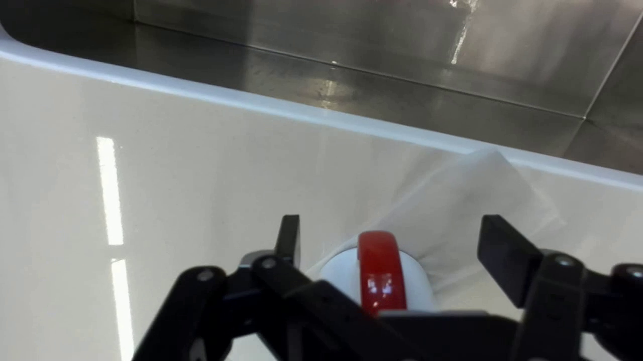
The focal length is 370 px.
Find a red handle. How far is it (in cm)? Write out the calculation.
Pixel: (378, 253)
Edges: (360, 274), (401, 270)
Span in the image = sqrt((401 - 360)**2 + (274 - 270)**2) = 41 px
Real span ~ 1.7 cm
Depth = focal length * real span / span in the image = 370 * 1.7 / 41 = 15.3 cm
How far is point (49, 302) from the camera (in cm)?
25.6
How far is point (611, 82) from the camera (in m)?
0.33
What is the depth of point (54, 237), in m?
0.23
